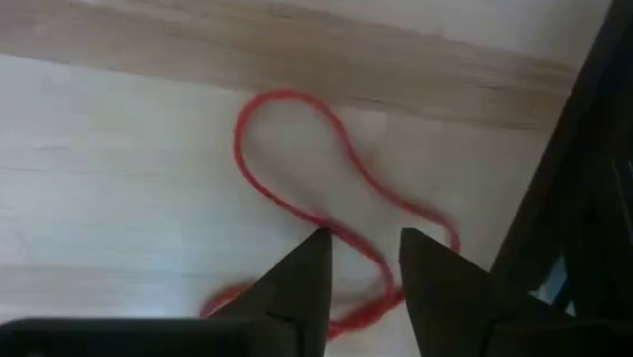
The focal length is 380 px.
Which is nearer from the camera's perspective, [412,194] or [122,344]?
[122,344]

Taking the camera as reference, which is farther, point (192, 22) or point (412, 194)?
point (412, 194)

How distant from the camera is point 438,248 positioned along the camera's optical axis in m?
0.088

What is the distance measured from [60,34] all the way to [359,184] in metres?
0.083

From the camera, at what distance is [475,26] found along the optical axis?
97mm

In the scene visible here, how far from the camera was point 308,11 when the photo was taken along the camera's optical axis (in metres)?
0.090

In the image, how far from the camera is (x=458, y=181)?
0.119 m

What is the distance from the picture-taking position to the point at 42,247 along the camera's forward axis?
108 millimetres

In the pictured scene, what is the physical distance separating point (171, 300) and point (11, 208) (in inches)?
2.02

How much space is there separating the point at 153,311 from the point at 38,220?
1.74 inches

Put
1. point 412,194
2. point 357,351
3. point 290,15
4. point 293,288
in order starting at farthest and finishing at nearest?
1. point 357,351
2. point 412,194
3. point 290,15
4. point 293,288

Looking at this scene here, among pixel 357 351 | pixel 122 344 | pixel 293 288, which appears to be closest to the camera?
pixel 122 344

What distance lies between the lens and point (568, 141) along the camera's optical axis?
10.8cm

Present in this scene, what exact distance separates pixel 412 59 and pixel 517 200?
0.064 m

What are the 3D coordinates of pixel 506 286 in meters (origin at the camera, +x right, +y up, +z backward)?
(0.036, -0.020, -0.069)

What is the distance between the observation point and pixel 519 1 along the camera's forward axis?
0.311 ft

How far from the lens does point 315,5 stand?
8.9cm

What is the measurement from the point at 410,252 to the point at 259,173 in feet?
0.153

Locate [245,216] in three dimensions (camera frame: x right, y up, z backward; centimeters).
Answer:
(-2.1, -1.1, -11.4)

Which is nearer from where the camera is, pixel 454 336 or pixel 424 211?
pixel 454 336

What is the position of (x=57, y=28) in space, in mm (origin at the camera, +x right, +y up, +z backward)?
(-57, 33, -84)

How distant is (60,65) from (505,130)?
119 mm

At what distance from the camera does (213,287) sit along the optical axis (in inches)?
4.90
